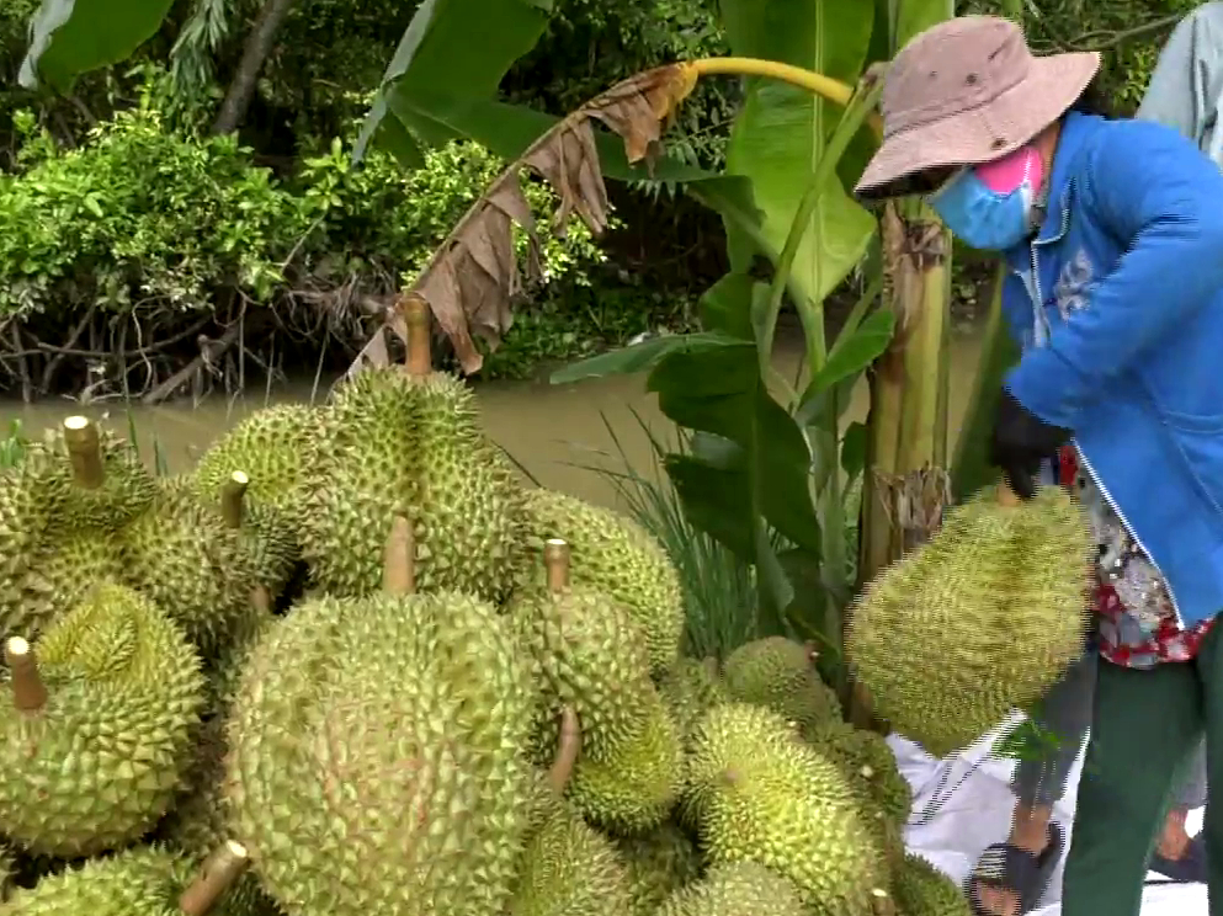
The z-distance from the camera to the blue jacket at <1187, 369> is 1.8 metres.
The distance between the lens and the woman in blue jacket at <1168, 530> is 1.9 metres.
Of the spot at pixel <294, 798> and the beige bucket hat, the one farther from the camera is the beige bucket hat.
Between the spot at pixel <478, 49> and the spot at pixel <966, 646>, the one closer to the camera is the spot at pixel <966, 646>.
Measured from the camera, the spot at pixel <440, 820> is 1.3 metres away.
